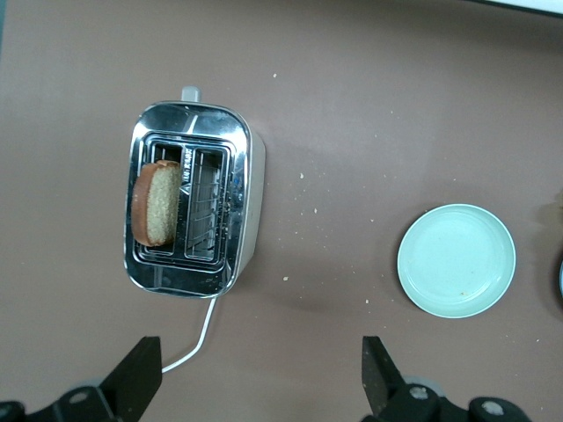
For alignment with the toaster, would you move the gripper left or right? Answer: Easy: left.
Depth to the toaster, please. A rough figure will do. Answer: Its depth is about 425 mm.
